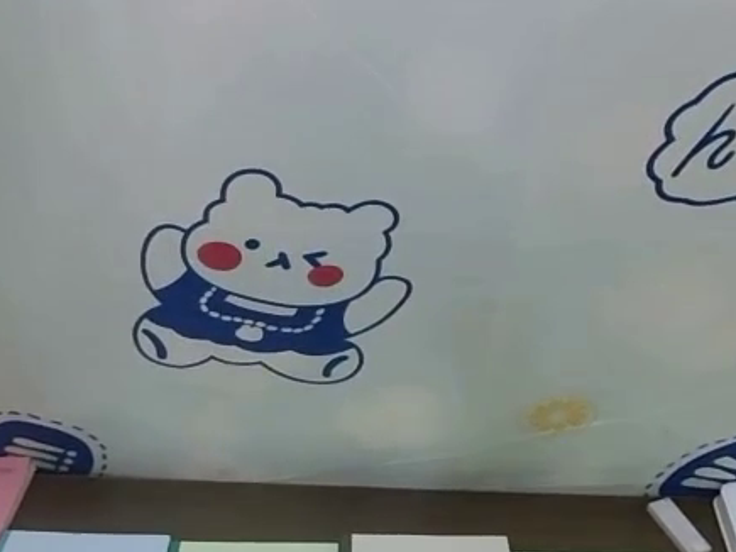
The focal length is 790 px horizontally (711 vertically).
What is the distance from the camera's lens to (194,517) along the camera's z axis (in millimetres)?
695

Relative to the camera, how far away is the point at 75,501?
0.714 m

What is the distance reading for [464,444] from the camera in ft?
2.221

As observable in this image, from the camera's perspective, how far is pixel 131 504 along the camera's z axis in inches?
27.91

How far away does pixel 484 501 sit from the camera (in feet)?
2.418

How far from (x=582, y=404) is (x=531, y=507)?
0.155 m

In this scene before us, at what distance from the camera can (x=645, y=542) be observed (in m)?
0.701

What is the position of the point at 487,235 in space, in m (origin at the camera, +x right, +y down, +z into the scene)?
(0.077, -0.028, 0.519)

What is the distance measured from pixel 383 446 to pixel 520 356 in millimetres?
158

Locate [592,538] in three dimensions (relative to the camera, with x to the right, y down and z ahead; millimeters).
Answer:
(207, 267, 703)

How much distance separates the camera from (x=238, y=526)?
685 mm

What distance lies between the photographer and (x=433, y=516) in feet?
2.323

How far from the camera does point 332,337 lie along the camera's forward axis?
59.8cm

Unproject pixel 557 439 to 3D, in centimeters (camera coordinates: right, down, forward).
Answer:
(16.5, 15.8, 67.7)
